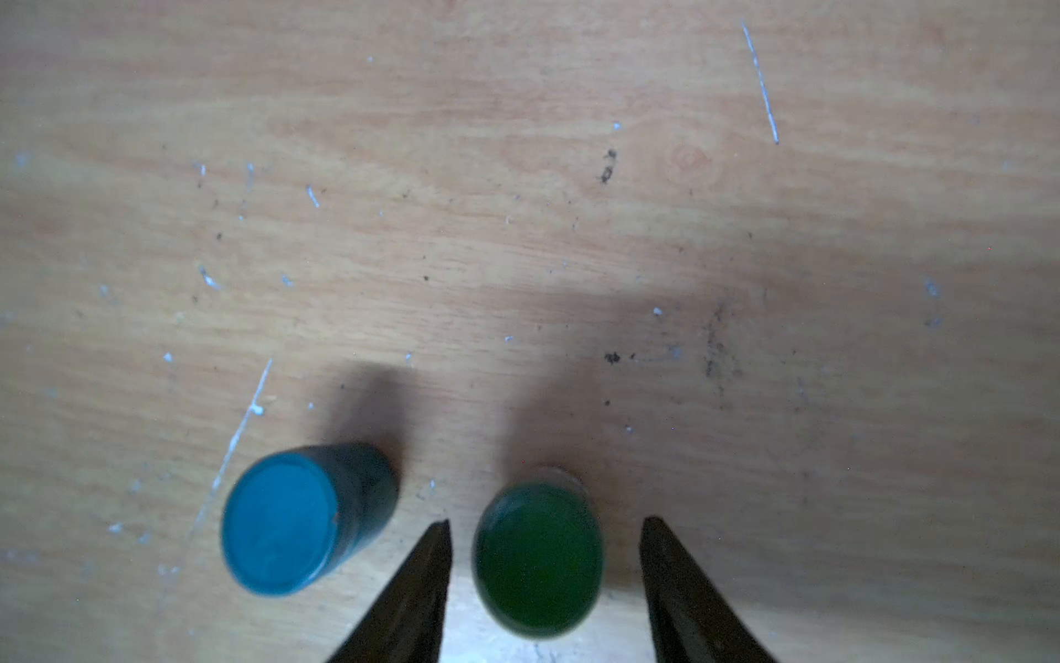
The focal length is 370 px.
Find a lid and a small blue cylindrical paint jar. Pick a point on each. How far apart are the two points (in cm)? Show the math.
Lid: at (281, 509), depth: about 9.4 cm
Small blue cylindrical paint jar: at (314, 500), depth: about 9.4 cm
Difference in the image plane: about 0.9 cm
Depth difference = 9.4 - 9.4 = 0.0 cm
Total distance = sqrt(difference in the image plane^2 + depth difference^2) = sqrt(0.9^2 + 0.0^2) = 0.9 cm
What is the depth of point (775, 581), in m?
0.11
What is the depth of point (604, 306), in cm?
13.2
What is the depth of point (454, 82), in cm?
15.5
